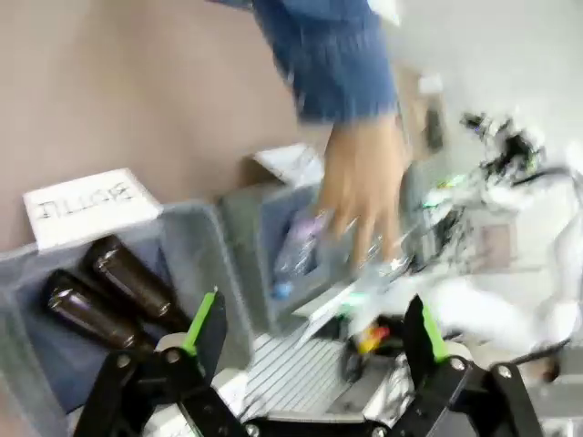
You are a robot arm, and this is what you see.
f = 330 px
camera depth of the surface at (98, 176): 0.350 m
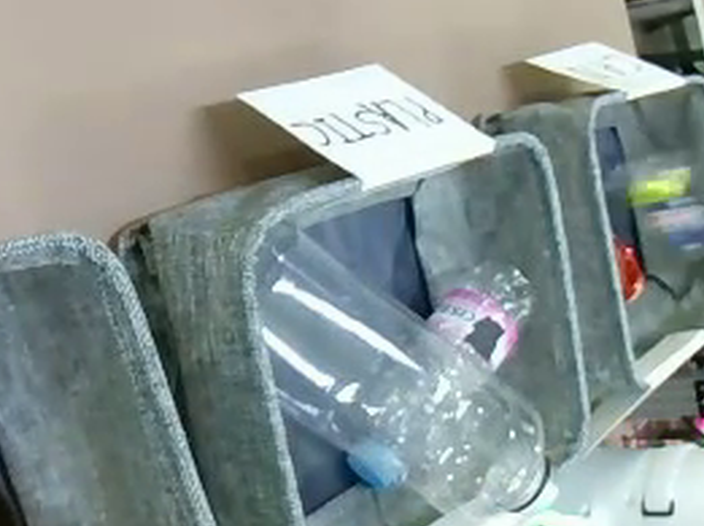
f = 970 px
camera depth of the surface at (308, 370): 0.563 m
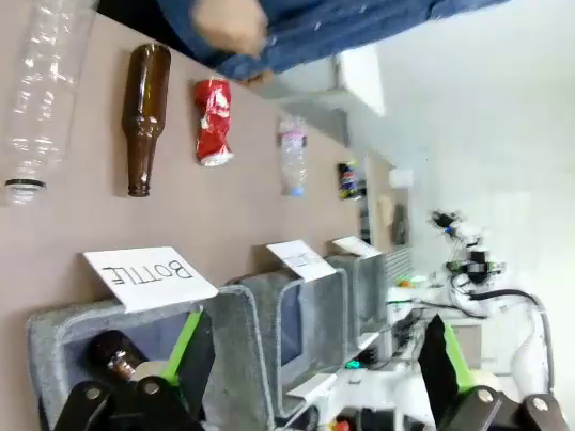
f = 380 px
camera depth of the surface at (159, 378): 0.096 m
